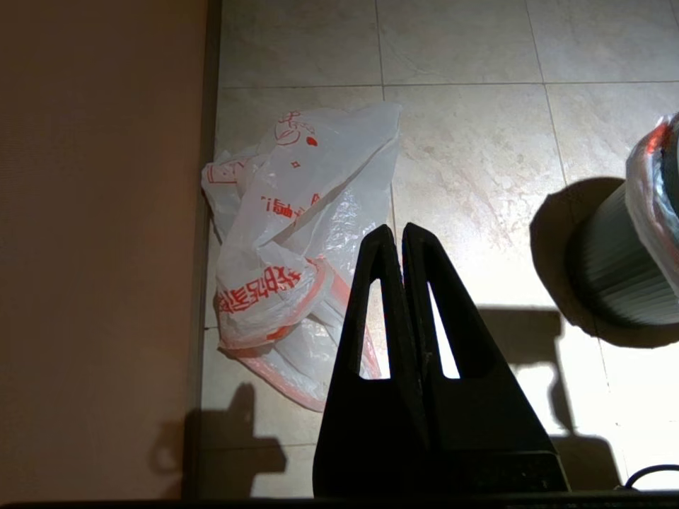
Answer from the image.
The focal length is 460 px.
sensor-to-spot at pixel (x=170, y=155) distance:
640 millimeters.
sensor-to-spot at pixel (x=247, y=63) distance:
963 millimeters.
sensor-to-spot at pixel (x=540, y=139) distance:
910 millimeters.
sensor-to-spot at pixel (x=574, y=297) distance:
784 millimeters.
sensor-to-spot at pixel (x=651, y=34) distance:
1020 millimeters.
